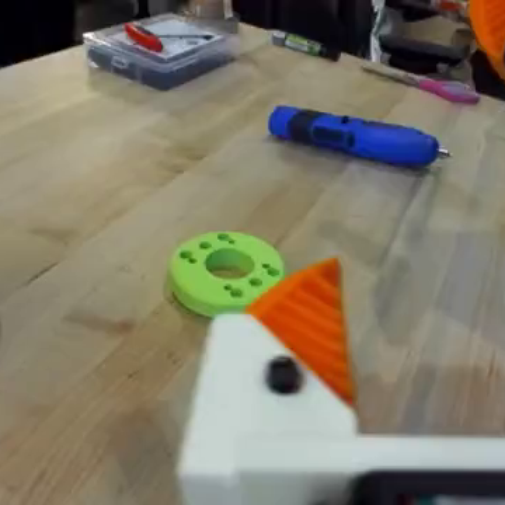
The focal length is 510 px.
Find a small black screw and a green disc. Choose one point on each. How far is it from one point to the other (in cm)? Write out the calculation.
Small black screw: at (284, 378), depth ≈ 10.6 cm
Green disc: at (225, 261), depth ≈ 42.0 cm
Difference across the image ≈ 7.7 cm
Depth difference = 42.0 − 10.6 = 31.4 cm
Distance = √(difference across the image² + depth difference²) = √(7.7² + 31.4²) = 32.3 cm
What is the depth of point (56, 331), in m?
0.34
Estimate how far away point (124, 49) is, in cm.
67.7
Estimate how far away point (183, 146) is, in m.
0.57
